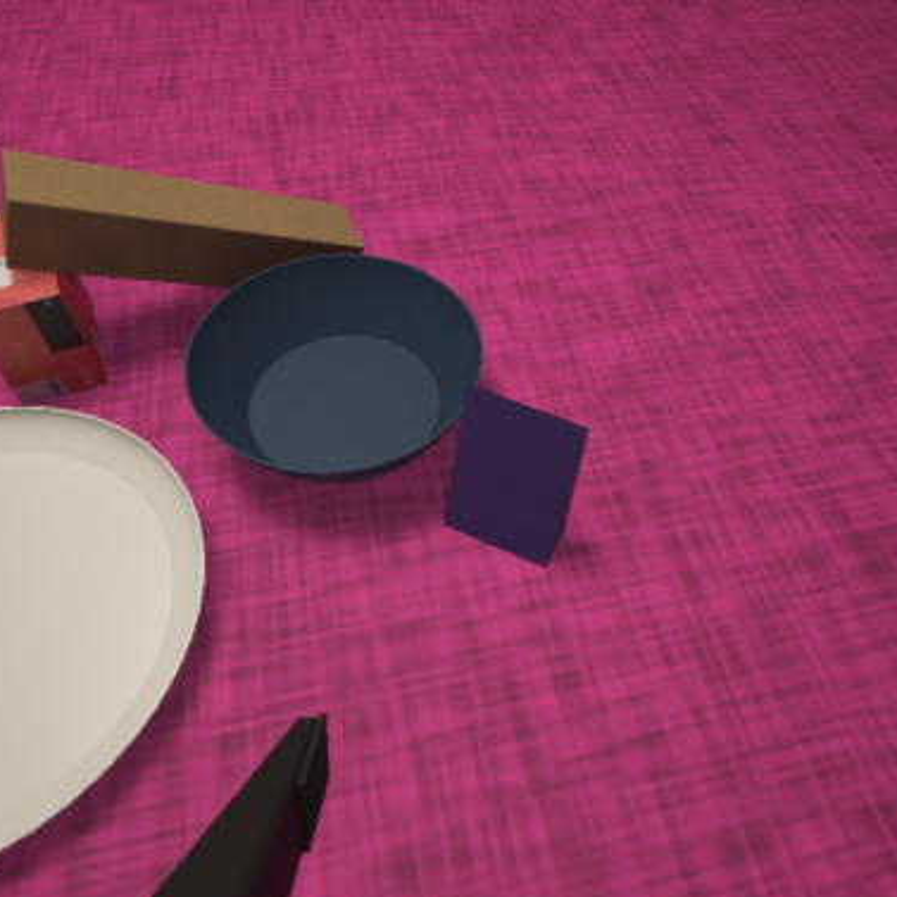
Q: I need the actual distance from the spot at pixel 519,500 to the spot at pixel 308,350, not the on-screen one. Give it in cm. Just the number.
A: 15.7
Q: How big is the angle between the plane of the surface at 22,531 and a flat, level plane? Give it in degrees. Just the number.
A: 0
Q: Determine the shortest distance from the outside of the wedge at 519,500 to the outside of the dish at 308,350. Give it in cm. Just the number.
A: 0.8
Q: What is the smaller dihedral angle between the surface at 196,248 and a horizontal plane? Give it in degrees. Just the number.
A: 90
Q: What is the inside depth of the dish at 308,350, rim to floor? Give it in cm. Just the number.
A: 3.9
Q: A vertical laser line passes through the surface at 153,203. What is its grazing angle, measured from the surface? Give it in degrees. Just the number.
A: 65
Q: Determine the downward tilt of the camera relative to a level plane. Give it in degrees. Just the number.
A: 54
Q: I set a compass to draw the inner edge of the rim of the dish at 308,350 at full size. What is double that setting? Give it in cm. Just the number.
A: 13.8
